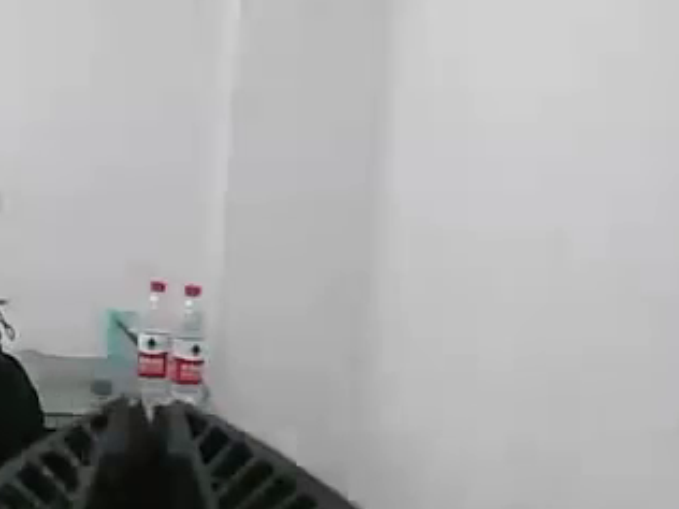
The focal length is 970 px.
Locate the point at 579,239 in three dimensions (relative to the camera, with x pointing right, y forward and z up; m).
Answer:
(0.207, 0.888, 0.013)

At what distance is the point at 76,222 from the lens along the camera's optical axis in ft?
5.836

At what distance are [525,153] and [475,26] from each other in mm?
177

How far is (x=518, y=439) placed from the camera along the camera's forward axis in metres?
0.947

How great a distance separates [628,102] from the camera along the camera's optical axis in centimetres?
84.5

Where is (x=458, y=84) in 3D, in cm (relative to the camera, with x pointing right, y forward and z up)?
(12.9, 109.0, 18.6)

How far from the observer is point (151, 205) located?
1.785 meters

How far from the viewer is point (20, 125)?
69.44 inches

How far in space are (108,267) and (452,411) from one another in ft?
3.009

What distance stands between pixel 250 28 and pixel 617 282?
2.983 feet

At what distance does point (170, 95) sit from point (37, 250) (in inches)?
15.05

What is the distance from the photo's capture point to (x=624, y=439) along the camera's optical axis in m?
0.818

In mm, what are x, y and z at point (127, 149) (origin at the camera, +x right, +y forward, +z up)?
(-392, 1781, 196)

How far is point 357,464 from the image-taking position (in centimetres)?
125.3

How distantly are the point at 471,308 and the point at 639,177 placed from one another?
0.853 ft

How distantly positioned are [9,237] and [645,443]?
130.2 centimetres

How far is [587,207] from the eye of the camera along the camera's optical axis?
0.883 metres

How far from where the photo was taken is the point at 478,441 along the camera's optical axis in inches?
39.78
